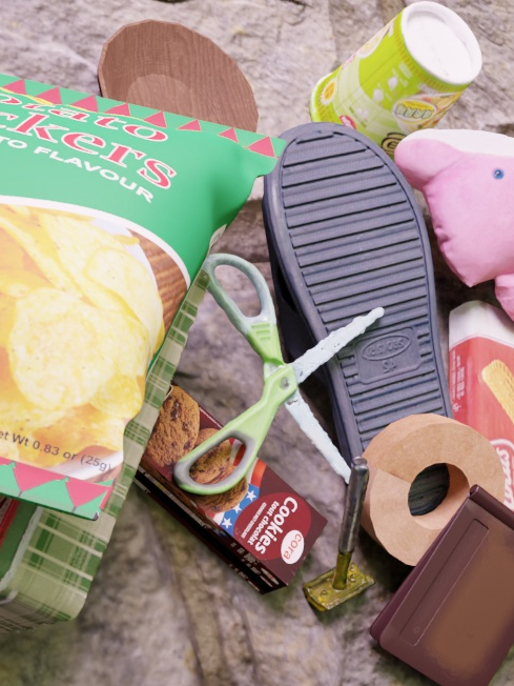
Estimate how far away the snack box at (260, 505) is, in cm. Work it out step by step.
Edges: (153, 427), (303, 561)
True span ≈ 11.9 cm
Span in the image = √((303 - 153)² + (561 - 427)²) = 201 px
Focal length ≈ 960 px
Distance from the camera = focal length · true span / span in the image = 960 · 11.9 / 201 = 56.8 cm
